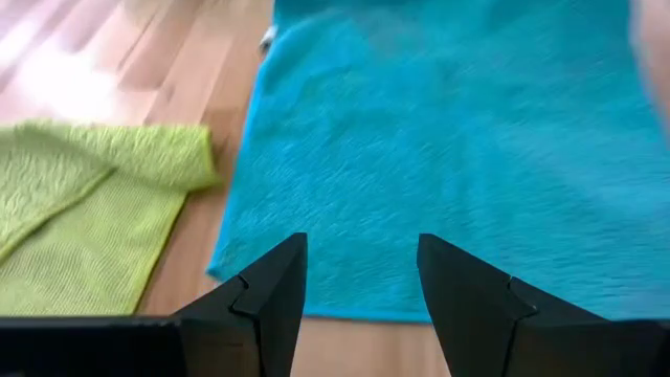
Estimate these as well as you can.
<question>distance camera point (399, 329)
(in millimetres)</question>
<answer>~171 millimetres.</answer>
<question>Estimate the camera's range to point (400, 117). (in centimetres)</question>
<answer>~24.5 centimetres.</answer>
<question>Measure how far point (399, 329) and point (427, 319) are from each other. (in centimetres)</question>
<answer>~1.5 centimetres.</answer>
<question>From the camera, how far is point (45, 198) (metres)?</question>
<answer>~0.216 metres.</answer>
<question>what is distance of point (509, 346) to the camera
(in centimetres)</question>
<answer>~6.1 centimetres.</answer>
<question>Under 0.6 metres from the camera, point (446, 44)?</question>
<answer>Yes.</answer>
